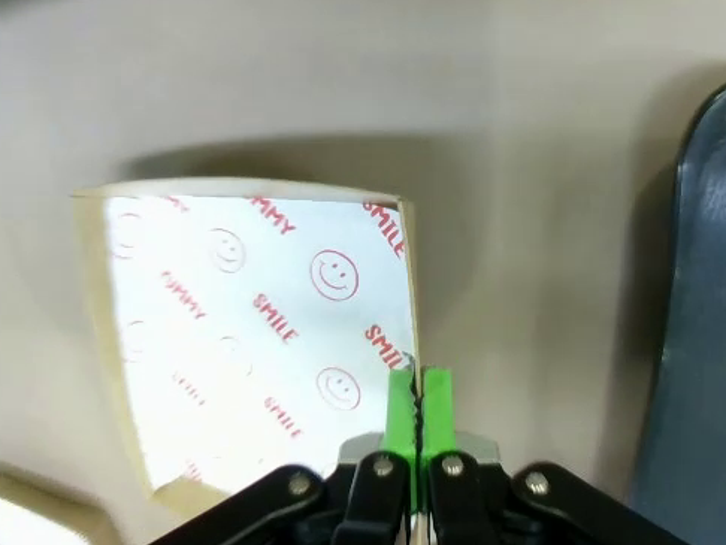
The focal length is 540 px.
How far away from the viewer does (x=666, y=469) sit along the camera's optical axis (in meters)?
0.20

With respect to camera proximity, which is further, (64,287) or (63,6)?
(64,287)

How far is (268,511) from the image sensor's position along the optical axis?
91 mm

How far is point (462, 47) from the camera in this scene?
0.17 meters

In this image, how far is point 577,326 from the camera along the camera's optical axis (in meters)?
0.19

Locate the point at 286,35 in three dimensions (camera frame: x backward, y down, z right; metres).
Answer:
(-0.176, -0.082, -0.028)

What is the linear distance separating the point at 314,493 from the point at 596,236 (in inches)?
5.22

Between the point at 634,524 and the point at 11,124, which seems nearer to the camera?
the point at 634,524

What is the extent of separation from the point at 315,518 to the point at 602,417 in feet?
0.49

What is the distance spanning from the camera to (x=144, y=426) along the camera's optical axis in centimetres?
21.7

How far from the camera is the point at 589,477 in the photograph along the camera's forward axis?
0.21m

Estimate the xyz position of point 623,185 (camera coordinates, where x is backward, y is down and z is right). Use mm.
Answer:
(-168, -29, 89)

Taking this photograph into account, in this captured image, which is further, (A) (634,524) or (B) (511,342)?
(B) (511,342)

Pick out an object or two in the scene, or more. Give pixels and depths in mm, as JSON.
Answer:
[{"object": "paper-lined box", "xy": [251, 318], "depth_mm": 178}]

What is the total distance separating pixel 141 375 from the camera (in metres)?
0.21

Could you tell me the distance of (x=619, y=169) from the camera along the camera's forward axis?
0.17 metres

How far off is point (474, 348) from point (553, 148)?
8.0 centimetres

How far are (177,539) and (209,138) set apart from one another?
149 millimetres
